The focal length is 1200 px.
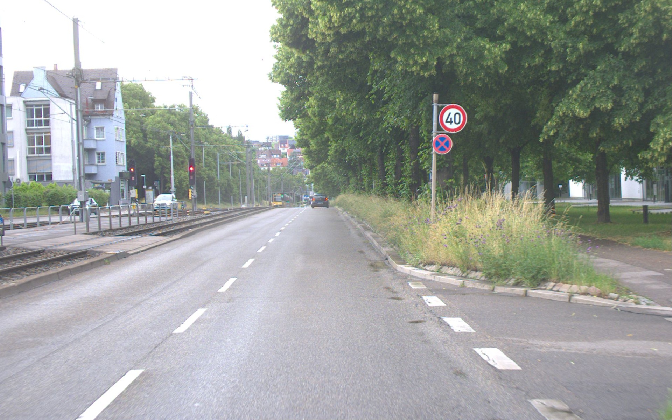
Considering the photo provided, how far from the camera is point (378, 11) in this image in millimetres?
27502

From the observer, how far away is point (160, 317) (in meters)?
15.1

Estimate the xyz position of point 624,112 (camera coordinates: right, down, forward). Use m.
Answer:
(6.98, -2.22, 28.79)

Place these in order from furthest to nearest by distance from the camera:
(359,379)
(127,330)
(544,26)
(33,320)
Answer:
(544,26), (33,320), (127,330), (359,379)

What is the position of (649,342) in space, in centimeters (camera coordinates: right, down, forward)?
(339, 145, 1285)

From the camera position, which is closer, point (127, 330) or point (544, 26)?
point (127, 330)

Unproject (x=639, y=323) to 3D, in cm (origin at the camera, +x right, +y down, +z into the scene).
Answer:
(372, 142, 1456)

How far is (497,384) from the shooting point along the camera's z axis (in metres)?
9.70

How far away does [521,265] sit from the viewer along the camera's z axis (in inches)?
748

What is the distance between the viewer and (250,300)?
1772 centimetres

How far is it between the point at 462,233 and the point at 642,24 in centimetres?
981

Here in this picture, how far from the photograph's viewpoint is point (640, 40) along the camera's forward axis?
93.0ft

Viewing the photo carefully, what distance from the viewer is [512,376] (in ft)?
33.2

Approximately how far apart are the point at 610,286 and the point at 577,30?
13465 mm

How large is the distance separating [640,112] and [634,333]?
616 inches

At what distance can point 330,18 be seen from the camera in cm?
2767

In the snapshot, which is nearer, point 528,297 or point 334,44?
point 528,297

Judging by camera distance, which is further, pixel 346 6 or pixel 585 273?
pixel 346 6

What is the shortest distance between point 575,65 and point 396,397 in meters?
21.6

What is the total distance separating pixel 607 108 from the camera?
2891 centimetres

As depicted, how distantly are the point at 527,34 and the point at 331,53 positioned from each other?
5574 millimetres

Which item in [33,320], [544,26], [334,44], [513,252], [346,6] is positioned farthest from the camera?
[334,44]

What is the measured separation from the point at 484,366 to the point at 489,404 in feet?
5.98
